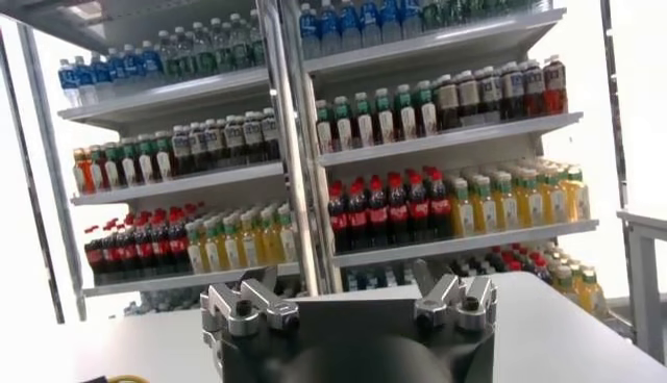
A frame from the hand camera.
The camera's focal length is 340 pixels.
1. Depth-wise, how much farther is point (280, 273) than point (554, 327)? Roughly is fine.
0.8 metres
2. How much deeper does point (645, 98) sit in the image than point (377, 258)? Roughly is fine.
0.2 metres
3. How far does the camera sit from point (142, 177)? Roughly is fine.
1.3 metres
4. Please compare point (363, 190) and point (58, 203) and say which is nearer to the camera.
point (363, 190)
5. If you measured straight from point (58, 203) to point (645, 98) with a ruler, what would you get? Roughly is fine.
3.1 metres
